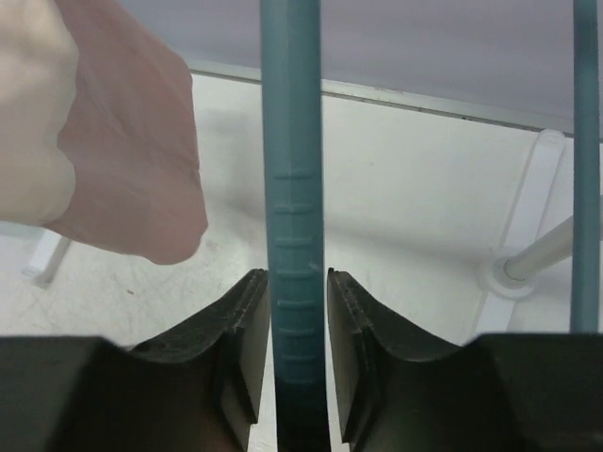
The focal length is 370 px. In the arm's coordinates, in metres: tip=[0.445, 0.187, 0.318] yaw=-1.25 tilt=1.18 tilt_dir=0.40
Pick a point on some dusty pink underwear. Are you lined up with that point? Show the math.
Dusty pink underwear: at (122, 160)
Where the gripper would land if lowered vertically: (292, 271)
Offset right in the picture ≈ -0.173 m
Offset up in the picture ≈ 0.121 m
Picture right, in the arm's axes = (cos(yaw), sin(yaw)) = (cos(-1.25), sin(-1.25)) = (0.315, -0.949)
Picture up, in the arm's axes = (-sin(yaw), cos(yaw)) = (0.949, 0.315)
Move = offset right × picture right + offset up × picture up = -0.173 × (0.315, -0.949) + 0.121 × (0.949, 0.315) = (0.060, 0.202) m
Target = tip + move = (0.445, 0.187) + (0.060, 0.202) = (0.505, 0.389) m
Length of the move = √(0.060² + 0.202²) = 0.211 m
Lined up (within 0.02 m)? 0.211 ≥ 0.02, so no
